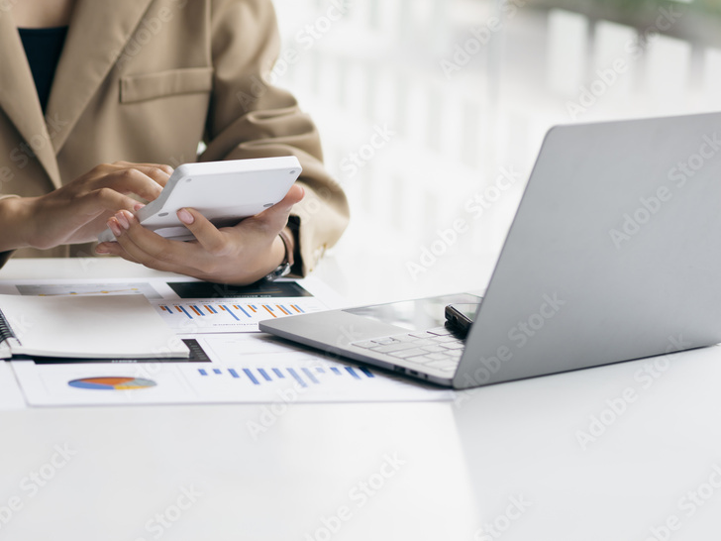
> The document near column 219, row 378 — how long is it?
~0.292 metres
